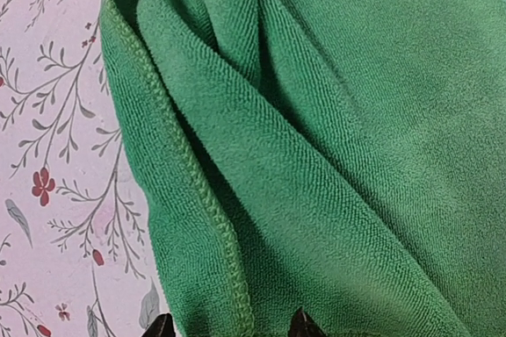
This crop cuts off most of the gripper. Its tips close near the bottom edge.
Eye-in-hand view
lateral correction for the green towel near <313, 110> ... Right
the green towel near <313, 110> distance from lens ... 10.7cm
